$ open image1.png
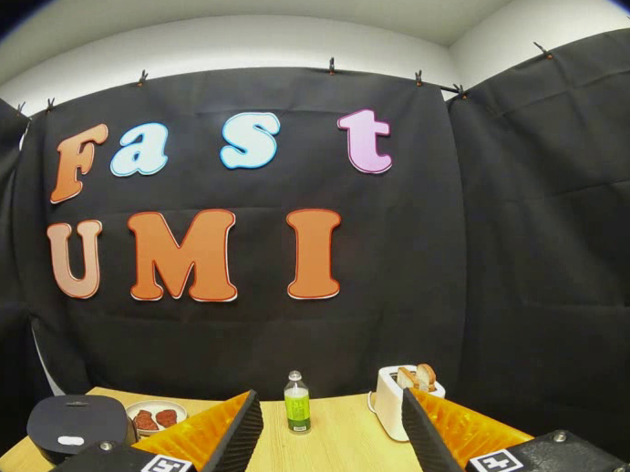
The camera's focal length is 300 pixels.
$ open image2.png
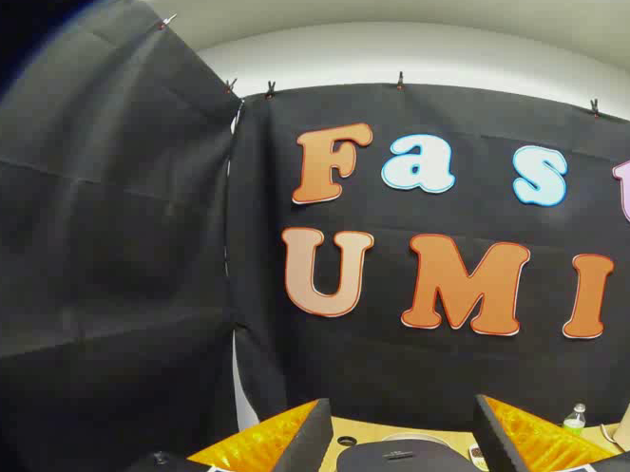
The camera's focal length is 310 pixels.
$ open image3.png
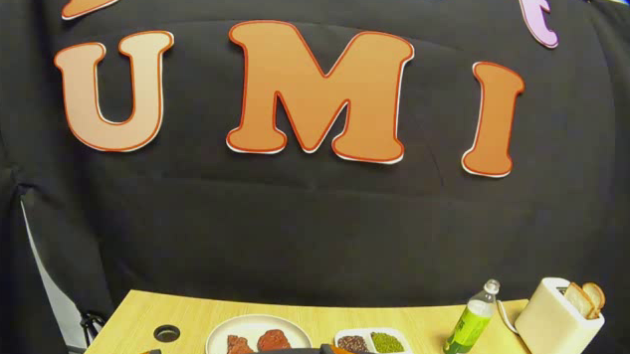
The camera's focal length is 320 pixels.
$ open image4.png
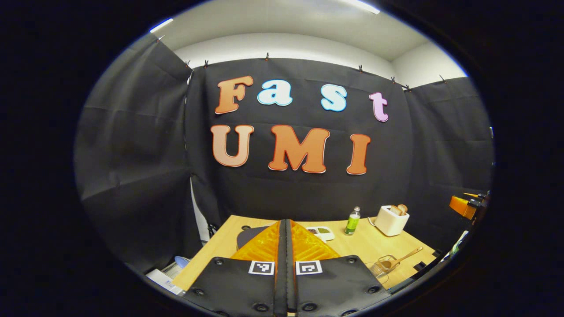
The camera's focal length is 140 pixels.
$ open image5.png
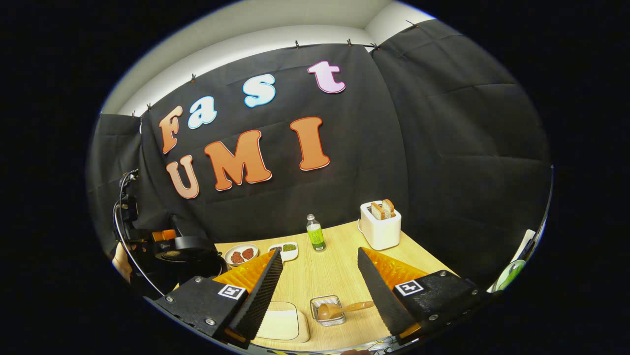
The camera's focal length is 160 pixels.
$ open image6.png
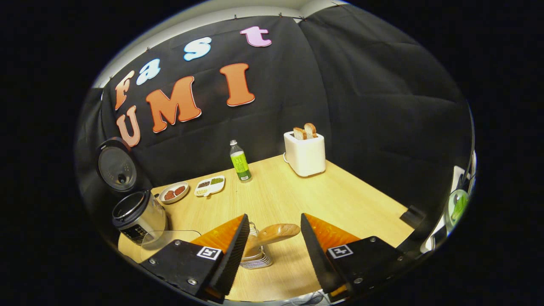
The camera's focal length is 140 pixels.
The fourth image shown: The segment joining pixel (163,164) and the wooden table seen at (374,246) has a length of 1273 mm.
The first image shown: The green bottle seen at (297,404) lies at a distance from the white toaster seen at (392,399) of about 232 mm.
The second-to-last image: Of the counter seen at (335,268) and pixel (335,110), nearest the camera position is the counter seen at (335,268).
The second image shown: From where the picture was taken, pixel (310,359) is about 932 mm away.
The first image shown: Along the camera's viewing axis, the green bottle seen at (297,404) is 593 mm out.
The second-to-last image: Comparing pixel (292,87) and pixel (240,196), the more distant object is pixel (240,196).
